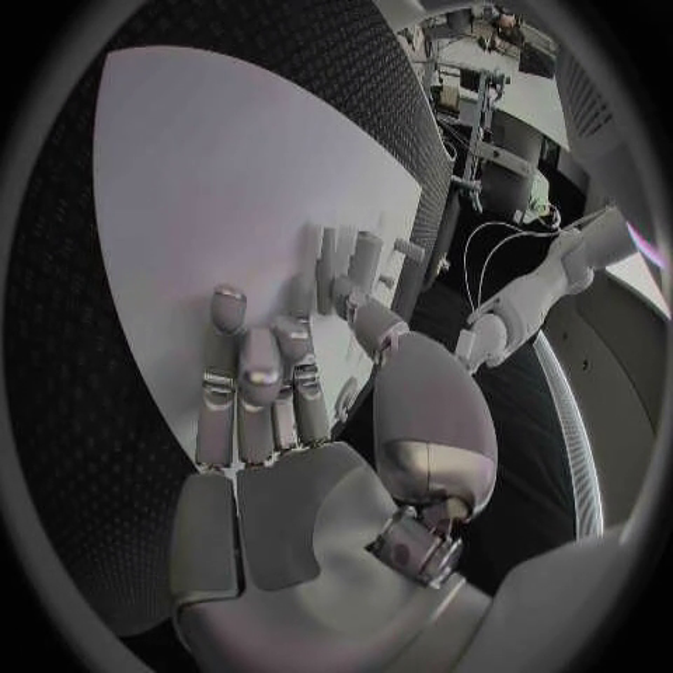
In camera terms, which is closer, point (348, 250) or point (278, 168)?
point (278, 168)

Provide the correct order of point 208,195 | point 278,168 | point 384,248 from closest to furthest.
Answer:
1. point 208,195
2. point 278,168
3. point 384,248

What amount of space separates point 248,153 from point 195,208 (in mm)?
33

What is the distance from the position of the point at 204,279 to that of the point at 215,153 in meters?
0.048

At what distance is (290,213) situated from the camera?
0.105m

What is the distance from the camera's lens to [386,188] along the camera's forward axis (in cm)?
17.9

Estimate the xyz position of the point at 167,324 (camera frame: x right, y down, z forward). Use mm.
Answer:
(-79, -4, 71)

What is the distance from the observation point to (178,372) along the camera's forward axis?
8.3 centimetres

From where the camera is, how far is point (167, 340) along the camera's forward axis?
2.86 inches

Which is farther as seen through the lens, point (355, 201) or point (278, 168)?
point (355, 201)

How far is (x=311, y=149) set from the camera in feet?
0.309

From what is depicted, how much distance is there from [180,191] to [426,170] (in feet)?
1.247

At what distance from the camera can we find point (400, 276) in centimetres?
37.0

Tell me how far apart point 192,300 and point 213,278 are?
0.014 metres

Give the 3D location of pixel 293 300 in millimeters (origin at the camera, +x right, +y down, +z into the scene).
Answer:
(-28, -21, 137)

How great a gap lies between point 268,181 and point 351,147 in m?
0.076

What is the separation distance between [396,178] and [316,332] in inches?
6.91

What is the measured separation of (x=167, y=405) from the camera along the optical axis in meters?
0.082

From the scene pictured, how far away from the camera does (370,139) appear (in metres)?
0.129

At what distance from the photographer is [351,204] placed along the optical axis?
0.473ft

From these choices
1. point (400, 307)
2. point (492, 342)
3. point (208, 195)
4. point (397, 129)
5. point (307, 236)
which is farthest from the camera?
point (400, 307)

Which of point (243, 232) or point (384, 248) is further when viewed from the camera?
point (384, 248)

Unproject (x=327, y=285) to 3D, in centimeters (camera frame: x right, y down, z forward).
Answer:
(-0.3, -3.0, 13.9)
